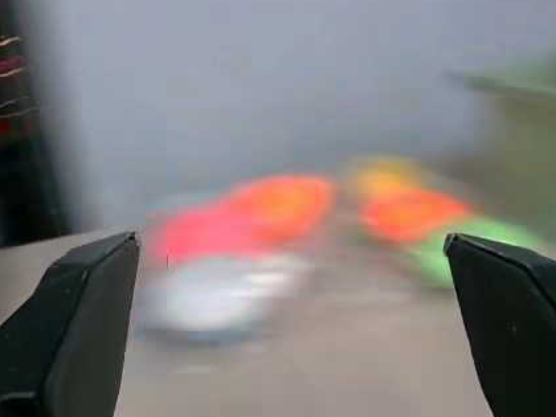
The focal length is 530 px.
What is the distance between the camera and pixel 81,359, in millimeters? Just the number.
67
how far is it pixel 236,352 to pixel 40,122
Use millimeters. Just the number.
461
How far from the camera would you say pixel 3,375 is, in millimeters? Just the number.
59
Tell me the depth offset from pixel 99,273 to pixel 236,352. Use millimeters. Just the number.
284
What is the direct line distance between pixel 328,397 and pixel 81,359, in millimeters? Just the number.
278
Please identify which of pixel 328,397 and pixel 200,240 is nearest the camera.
pixel 328,397
